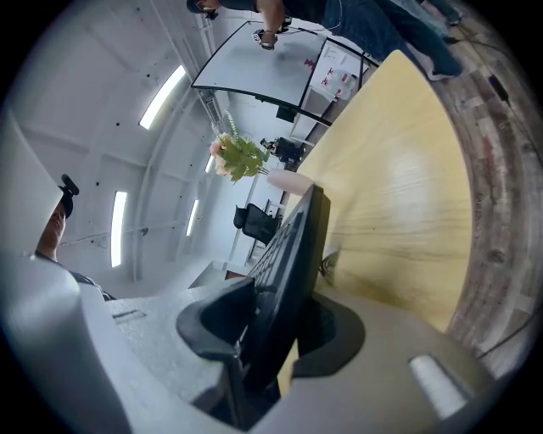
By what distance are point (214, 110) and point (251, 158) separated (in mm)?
4146

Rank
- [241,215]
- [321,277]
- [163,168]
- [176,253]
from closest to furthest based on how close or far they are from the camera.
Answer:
[321,277] < [241,215] < [163,168] < [176,253]

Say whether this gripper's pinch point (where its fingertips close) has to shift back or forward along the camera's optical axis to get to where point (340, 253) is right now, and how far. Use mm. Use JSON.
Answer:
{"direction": "forward", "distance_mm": 56}

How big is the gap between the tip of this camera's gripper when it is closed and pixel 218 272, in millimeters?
5564

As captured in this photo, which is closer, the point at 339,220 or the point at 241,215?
the point at 339,220

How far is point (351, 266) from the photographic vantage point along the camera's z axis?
0.134 metres

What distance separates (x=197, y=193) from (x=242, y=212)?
3.726 m

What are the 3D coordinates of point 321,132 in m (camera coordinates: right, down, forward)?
(1.272, -2.152, 2.849)

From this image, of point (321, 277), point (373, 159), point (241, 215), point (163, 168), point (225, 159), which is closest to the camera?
point (373, 159)

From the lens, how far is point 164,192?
2.817 meters

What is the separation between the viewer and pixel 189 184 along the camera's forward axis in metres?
3.794

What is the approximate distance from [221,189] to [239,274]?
345.8 centimetres

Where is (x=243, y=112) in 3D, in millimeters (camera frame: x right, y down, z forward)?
(-955, -3568, 3652)

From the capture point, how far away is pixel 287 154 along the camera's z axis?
15.348ft

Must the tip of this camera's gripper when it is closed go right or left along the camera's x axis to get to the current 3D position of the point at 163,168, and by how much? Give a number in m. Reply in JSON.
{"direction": "left", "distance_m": 2.706}

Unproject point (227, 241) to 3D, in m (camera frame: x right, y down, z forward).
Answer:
(-1.709, 0.984, 4.793)

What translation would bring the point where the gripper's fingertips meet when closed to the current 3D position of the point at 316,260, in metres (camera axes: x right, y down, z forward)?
(0.034, -0.026, -0.033)

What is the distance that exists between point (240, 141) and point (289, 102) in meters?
0.783

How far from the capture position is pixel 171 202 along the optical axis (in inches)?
126.59

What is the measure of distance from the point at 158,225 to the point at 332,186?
410.4cm

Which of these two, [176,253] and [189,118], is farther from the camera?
[176,253]

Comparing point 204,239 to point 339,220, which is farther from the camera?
point 204,239

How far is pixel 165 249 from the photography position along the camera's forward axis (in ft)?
10.756

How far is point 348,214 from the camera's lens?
0.172 m

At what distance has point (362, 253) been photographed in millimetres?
124

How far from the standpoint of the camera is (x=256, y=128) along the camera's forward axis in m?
4.421

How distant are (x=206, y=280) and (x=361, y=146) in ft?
18.115
